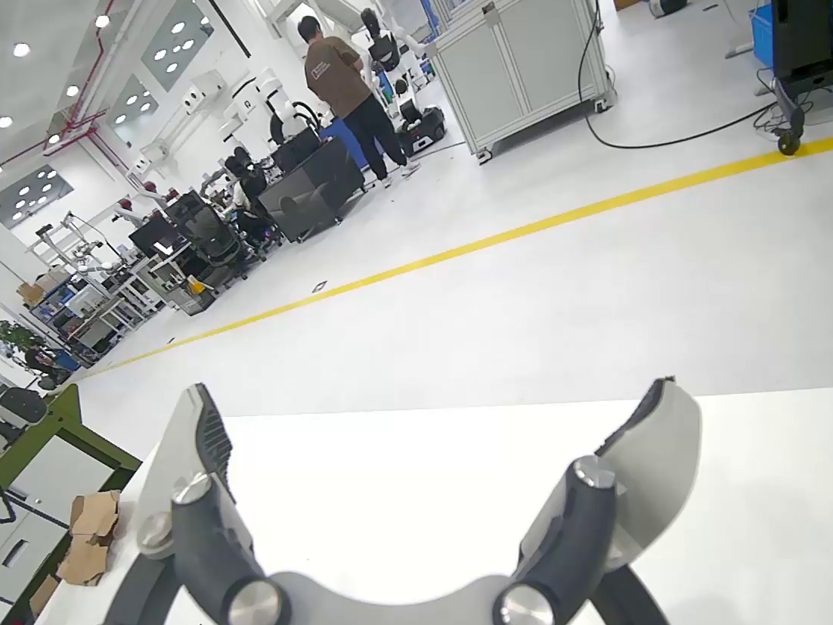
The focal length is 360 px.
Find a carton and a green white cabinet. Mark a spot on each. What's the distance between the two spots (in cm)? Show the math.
Carton: pixel (89, 539), depth ≈ 54.3 cm
Green white cabinet: pixel (71, 462), depth ≈ 102.5 cm
Difference in the image plane ≈ 50.3 cm
Depth difference = 102.5 − 54.3 = 48.2 cm
Distance = √(difference in the image plane² + depth difference²) = √(50.3² + 48.2²) = 69.7 cm
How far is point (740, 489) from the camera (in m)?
0.211
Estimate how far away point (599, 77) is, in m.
2.197
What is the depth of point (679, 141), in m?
1.596
